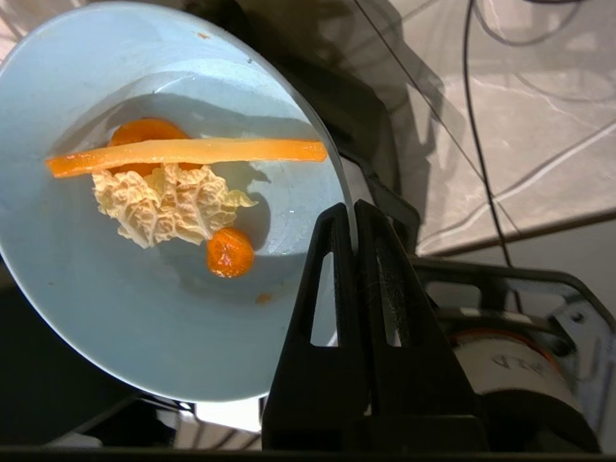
From the camera, how far is point (337, 124)?
1: 8 inches
2: 13 inches
3: 19 inches

3

Need depth of point (567, 121) from the camera.
1: 43 inches
2: 16 inches
3: 71 inches
4: 26 inches

4

the depth at point (397, 135)?
1: 30 inches
2: 18 inches

1

